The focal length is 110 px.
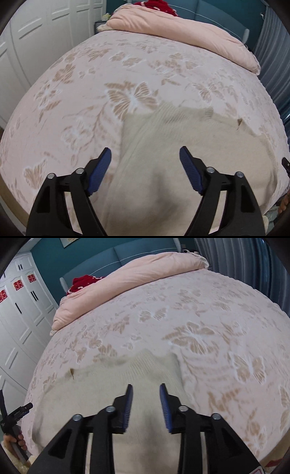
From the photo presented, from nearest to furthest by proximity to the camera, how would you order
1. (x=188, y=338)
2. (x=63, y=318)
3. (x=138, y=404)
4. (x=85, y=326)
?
(x=138, y=404)
(x=188, y=338)
(x=85, y=326)
(x=63, y=318)

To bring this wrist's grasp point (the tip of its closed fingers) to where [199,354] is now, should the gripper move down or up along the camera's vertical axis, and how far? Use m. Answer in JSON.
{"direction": "up", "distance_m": 0.051}

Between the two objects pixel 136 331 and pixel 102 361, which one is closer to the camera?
pixel 102 361

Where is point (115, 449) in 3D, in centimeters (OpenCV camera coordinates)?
(-5.5, 16.1, 15.1)

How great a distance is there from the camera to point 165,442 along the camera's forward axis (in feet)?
0.443

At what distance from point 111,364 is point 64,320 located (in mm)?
871

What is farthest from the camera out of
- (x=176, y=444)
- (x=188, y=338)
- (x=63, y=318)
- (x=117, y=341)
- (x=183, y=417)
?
(x=63, y=318)

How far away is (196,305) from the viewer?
376 mm

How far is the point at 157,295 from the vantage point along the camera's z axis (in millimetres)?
532

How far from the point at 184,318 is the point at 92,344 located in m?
0.355

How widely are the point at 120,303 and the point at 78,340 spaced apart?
33.7 cm

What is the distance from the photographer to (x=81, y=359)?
0.377 meters

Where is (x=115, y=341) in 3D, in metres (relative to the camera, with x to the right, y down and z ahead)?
(-0.103, -0.064, 0.371)

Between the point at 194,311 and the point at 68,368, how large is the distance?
1.736 ft

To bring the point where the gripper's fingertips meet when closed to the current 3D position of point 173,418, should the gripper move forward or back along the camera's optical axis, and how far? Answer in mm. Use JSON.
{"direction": "back", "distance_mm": 61}

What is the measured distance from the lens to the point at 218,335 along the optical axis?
0.844ft

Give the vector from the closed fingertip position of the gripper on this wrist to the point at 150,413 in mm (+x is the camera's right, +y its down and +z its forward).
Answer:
(7, 47, 34)

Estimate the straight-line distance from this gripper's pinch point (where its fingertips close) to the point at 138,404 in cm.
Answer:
6.4

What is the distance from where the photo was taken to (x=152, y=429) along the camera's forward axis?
5.78 inches

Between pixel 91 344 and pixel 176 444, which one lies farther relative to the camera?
pixel 91 344

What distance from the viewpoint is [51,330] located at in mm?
806

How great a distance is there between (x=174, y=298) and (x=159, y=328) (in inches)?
9.53

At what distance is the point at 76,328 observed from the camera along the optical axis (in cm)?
63.0

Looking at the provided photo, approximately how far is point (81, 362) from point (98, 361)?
0.108m

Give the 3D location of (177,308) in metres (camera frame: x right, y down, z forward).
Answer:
(0.124, -0.203, 0.394)

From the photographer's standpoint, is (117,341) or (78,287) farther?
(78,287)

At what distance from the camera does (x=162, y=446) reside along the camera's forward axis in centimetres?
13.3
